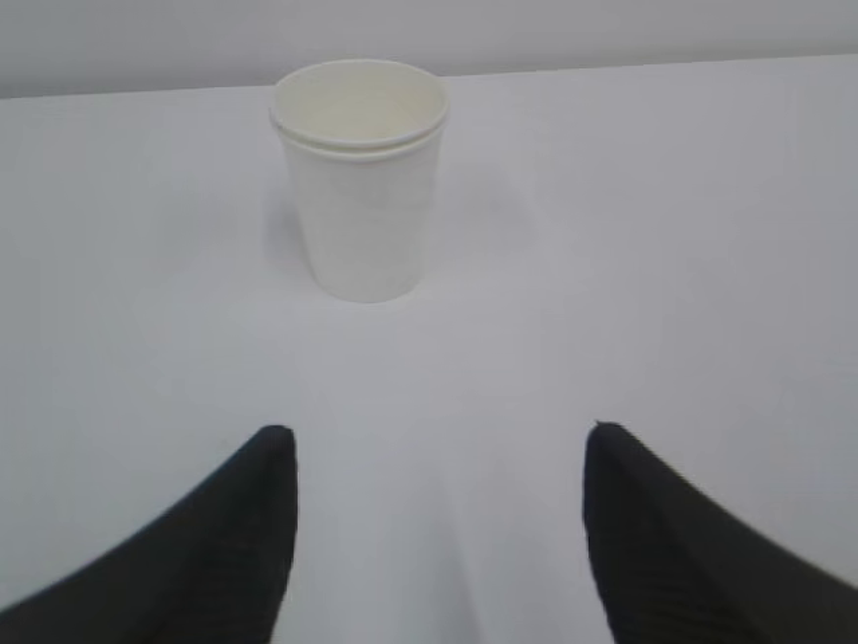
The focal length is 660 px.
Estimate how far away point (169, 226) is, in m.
0.35
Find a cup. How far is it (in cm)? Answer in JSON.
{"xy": [358, 124], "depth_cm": 29.0}
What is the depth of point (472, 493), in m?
0.23
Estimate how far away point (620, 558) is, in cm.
9.9
